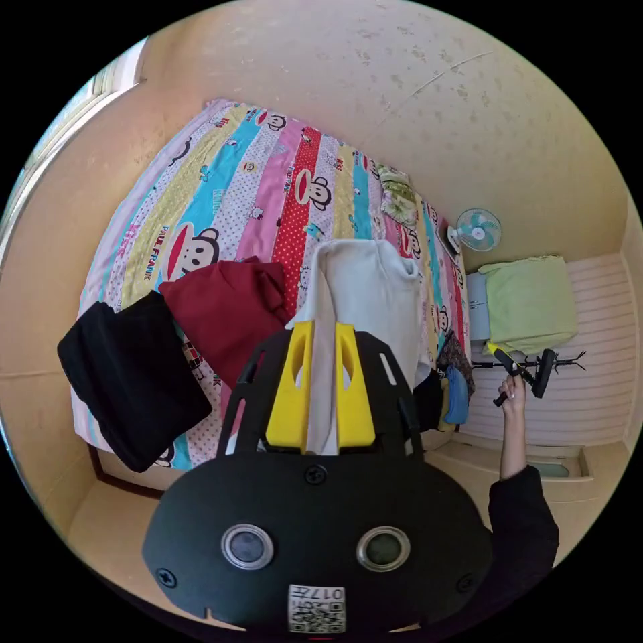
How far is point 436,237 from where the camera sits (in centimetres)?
121.4

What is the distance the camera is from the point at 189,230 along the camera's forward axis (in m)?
0.471

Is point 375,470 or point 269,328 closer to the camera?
point 375,470

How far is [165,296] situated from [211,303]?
14.9 cm

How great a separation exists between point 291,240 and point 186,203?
410 millimetres

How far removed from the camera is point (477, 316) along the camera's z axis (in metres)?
1.921

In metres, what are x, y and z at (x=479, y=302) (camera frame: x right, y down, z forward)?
(2.004, -0.326, 1.917)

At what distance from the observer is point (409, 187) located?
3.188 ft

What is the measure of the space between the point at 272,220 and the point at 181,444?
2.638 feet

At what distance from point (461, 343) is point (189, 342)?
1.631 metres

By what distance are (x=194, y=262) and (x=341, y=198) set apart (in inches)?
28.03

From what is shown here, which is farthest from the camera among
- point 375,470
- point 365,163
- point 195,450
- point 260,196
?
point 365,163

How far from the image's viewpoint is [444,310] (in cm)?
113.3

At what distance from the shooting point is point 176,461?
0.385 m

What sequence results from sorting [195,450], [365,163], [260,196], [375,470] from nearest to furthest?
1. [375,470]
2. [195,450]
3. [260,196]
4. [365,163]

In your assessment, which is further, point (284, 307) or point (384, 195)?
point (384, 195)

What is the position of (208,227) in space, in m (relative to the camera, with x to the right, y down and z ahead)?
(-0.378, -0.330, 0.502)

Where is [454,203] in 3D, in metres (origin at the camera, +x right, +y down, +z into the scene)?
(1.097, -1.037, 1.148)

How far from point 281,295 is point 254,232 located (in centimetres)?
25.3

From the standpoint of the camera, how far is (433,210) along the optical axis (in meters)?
1.258

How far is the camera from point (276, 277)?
0.571 metres

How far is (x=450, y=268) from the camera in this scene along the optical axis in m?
1.263

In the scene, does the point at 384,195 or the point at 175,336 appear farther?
the point at 384,195
